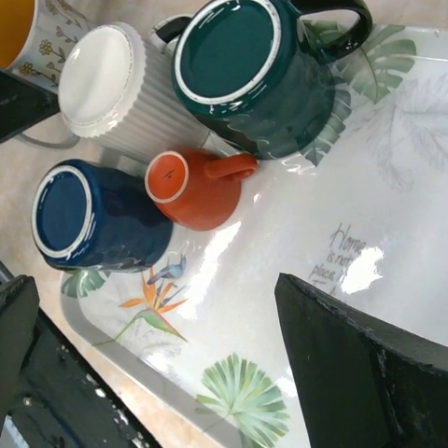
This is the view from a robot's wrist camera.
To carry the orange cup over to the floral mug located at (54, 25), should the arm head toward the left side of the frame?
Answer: yes
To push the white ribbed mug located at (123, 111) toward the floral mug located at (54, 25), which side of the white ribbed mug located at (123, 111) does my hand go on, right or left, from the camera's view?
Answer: right
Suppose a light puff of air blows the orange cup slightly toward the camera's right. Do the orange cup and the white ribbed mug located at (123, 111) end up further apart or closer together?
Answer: further apart
